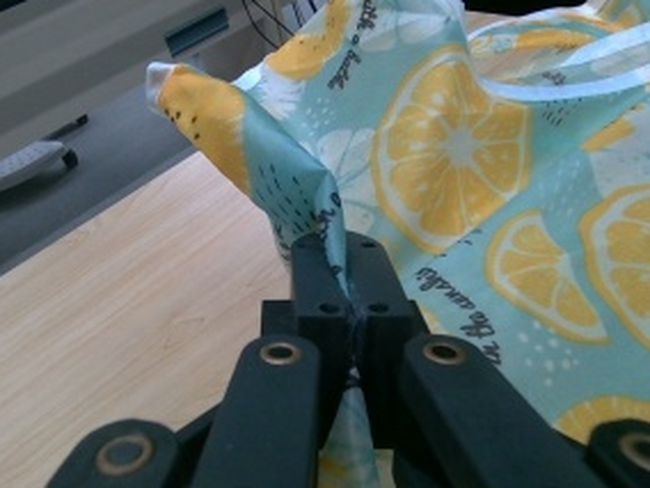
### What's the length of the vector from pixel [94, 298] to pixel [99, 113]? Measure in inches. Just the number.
72.6

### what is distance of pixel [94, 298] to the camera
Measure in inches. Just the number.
14.4

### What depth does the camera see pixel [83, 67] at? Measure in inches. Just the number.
49.1

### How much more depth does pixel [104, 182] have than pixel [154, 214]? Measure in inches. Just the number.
44.7

